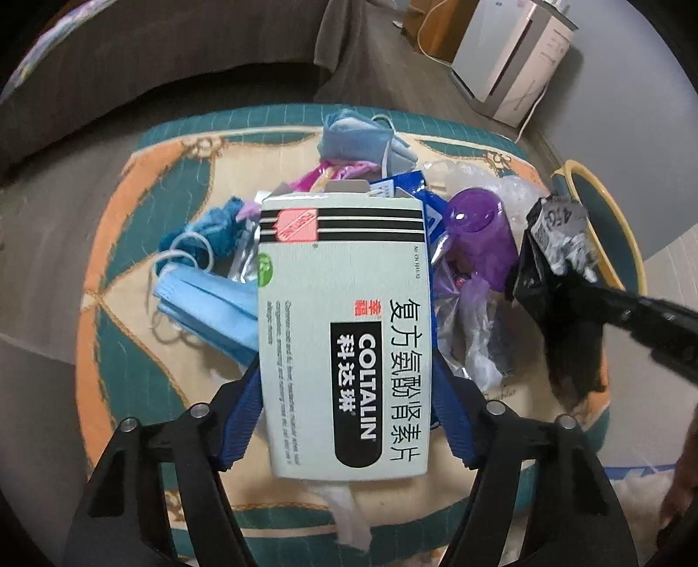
In this image, the depth of the surface at 264,496 is roughly 11.8 centimeters.
The distance between the lens and the surface at 316,462 is 9.1 centimeters.
The photo places the surface at 230,302 at a depth of 10.9 centimeters.
Looking through the camera, the surface at 334,244 is about 9.9 centimeters away.
The depth of the surface at 373,128 is 16.8 centimeters.
The range from the camera to the surface at 514,397 is 16.1 centimeters.
distance from the surface at 334,244 to the surface at 230,302 is roughly 5.2 centimeters
